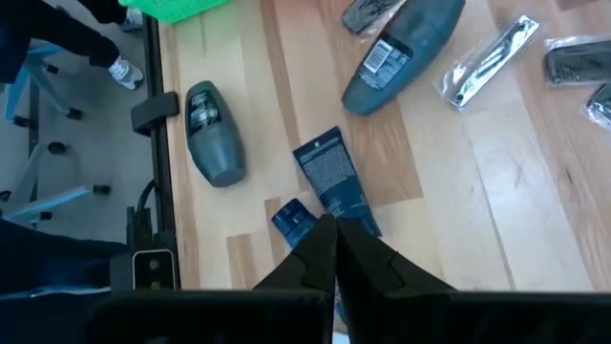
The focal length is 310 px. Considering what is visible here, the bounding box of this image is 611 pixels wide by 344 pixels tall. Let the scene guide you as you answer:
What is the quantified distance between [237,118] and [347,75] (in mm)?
112

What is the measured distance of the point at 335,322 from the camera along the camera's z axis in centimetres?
24.4

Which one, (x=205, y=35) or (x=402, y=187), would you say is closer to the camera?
(x=402, y=187)

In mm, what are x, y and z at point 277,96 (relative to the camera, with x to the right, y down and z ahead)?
(-27, -74, 295)

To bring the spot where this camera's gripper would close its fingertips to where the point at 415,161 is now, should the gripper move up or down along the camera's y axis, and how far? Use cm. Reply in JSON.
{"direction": "up", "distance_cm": 2.8}

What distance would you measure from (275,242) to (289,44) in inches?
7.39

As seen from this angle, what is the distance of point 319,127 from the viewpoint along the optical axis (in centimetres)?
27.7

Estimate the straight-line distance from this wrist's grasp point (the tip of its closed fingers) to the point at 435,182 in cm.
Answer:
16.1

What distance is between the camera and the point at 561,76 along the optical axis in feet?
0.736

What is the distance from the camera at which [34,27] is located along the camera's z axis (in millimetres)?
1137

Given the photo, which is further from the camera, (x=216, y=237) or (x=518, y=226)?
(x=216, y=237)

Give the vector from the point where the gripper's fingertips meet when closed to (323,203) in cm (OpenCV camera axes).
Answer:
(0.3, 0.5, 14.0)

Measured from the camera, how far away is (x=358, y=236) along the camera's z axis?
86mm

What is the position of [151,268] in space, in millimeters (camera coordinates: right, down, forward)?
(-132, 81, 263)

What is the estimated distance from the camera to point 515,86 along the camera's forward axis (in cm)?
23.6

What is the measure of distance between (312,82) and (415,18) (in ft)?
0.333

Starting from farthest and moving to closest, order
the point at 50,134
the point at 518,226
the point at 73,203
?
1. the point at 50,134
2. the point at 73,203
3. the point at 518,226

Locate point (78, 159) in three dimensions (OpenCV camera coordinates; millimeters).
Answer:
(-1093, -69, 1479)

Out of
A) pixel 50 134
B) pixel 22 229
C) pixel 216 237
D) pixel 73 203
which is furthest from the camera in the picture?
pixel 50 134

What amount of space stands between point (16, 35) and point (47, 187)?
70.9 cm

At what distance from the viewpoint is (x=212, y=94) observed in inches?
11.36

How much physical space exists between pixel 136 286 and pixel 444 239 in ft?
0.800

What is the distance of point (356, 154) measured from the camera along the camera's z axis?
0.264 metres

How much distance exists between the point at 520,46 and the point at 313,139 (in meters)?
0.173

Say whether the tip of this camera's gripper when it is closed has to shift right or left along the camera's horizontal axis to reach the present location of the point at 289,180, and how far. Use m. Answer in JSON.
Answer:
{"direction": "left", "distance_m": 0.025}

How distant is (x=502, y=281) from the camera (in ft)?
0.713

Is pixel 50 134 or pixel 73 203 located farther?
pixel 50 134
